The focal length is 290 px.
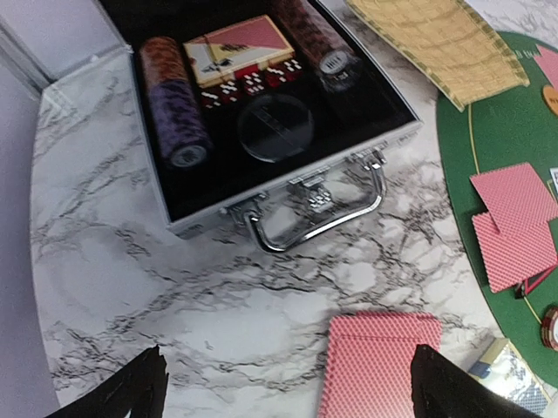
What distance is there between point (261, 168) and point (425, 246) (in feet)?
0.448

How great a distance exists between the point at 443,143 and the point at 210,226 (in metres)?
0.210

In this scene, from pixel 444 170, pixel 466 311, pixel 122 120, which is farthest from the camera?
pixel 122 120

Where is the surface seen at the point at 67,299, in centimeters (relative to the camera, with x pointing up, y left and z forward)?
(-7.5, 19.4, 20.7)

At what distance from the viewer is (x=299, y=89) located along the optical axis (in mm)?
235

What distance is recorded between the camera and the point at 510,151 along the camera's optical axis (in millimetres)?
227

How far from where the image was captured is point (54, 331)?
0.198 m

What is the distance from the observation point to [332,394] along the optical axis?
0.177 metres

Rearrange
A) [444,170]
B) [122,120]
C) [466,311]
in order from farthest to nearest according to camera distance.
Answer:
[122,120] → [444,170] → [466,311]

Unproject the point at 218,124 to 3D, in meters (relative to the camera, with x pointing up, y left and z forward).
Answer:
(0.074, 0.054, 0.229)

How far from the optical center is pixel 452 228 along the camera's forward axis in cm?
21.1

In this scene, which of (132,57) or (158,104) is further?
(132,57)

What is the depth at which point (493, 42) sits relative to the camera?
23.6 cm

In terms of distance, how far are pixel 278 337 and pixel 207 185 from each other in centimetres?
12.0

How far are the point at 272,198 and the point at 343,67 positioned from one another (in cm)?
13.7

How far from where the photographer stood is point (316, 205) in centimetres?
20.0

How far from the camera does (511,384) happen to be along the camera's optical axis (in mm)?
153

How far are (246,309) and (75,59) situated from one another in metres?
0.396

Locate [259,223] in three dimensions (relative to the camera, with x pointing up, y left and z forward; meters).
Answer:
(-0.006, 0.017, 0.198)

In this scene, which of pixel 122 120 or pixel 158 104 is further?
pixel 122 120

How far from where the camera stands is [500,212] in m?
0.199

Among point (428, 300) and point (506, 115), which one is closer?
point (428, 300)

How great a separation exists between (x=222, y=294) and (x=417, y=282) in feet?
0.474
